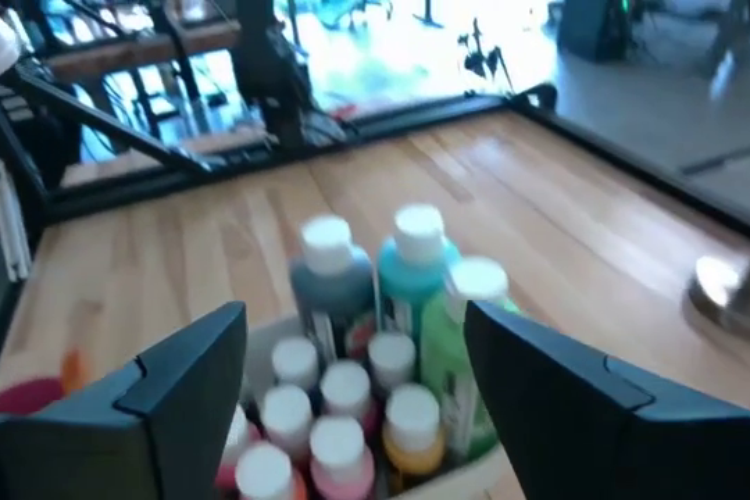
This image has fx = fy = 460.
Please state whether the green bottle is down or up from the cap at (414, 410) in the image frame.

Up

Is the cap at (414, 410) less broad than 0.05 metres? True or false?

True

